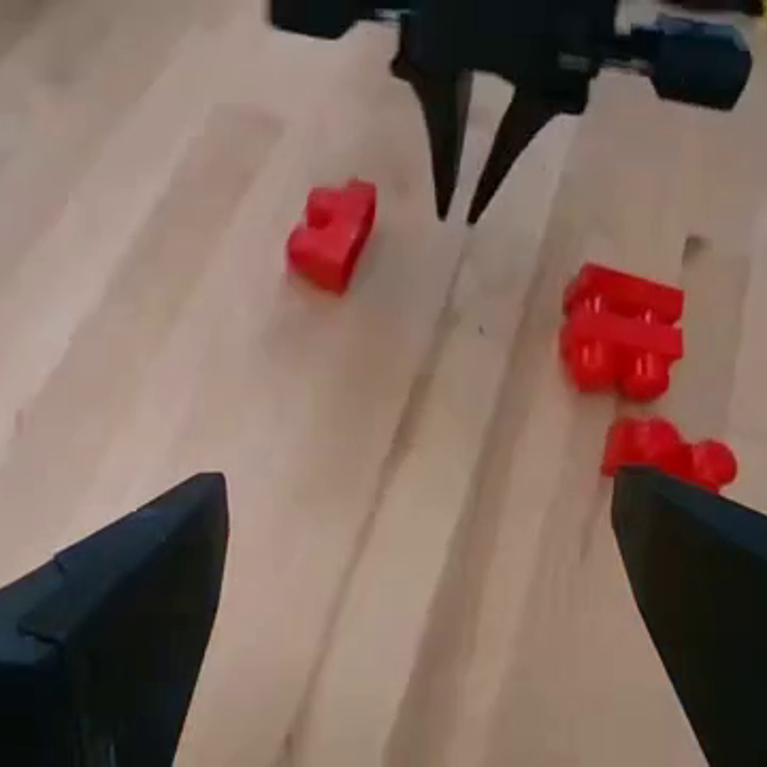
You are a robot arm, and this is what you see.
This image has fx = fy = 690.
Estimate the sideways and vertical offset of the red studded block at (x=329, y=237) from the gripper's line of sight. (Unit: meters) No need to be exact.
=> left: 0.02, then up: 0.00
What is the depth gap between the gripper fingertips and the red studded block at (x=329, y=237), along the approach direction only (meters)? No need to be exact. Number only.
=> 0.31
